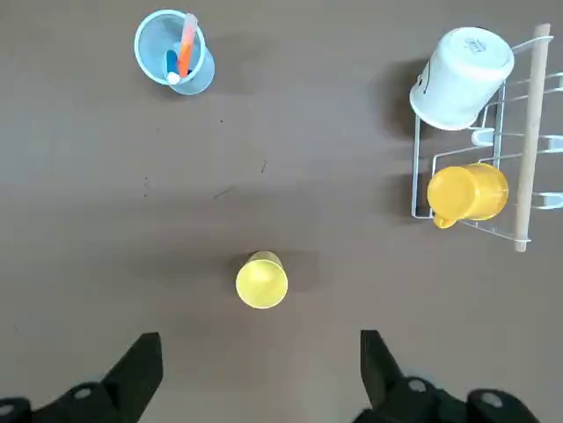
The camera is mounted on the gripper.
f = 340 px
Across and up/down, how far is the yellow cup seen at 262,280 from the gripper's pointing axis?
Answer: left: 2.3 cm, then down: 8.9 cm
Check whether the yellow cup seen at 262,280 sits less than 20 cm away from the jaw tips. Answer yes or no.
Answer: no
